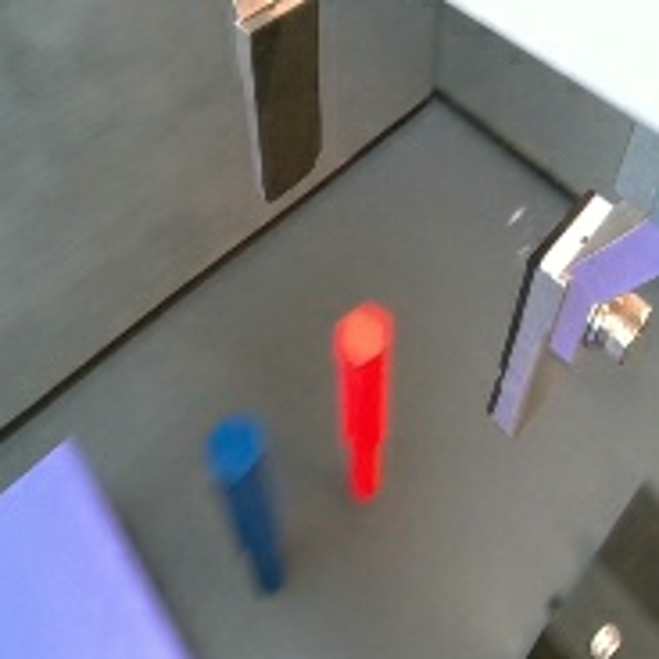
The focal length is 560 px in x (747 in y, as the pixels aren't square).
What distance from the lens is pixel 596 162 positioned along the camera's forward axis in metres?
0.41

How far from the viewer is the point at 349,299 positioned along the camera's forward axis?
384 millimetres

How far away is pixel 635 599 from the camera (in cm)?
26.4

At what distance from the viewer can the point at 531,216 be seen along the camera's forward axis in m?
0.41

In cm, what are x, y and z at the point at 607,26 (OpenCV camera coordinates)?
(3.3, -2.7, 6.7)

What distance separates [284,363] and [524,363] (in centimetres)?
25.1

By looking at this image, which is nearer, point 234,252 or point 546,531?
point 546,531

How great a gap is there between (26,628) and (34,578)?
0.02m

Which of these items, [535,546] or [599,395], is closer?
[535,546]

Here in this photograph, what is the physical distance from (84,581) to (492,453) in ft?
0.71

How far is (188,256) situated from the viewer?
389 mm

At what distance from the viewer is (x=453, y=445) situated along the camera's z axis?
324 millimetres

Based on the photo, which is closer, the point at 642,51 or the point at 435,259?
the point at 642,51

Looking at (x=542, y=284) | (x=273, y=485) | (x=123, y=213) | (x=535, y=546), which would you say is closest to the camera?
(x=542, y=284)

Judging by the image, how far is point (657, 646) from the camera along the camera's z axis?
0.26 m

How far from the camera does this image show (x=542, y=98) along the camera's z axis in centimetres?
43.2

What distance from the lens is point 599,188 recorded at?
0.41 meters

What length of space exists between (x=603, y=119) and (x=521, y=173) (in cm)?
6.4

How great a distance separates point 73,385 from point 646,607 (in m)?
0.34

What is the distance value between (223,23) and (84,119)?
10.7 cm

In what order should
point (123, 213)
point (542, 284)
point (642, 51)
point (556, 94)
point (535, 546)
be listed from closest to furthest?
point (642, 51)
point (542, 284)
point (535, 546)
point (123, 213)
point (556, 94)

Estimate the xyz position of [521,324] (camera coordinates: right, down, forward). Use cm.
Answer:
(4.0, -0.1, 11.6)

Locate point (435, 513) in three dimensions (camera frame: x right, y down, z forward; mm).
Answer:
(58, 76, 303)
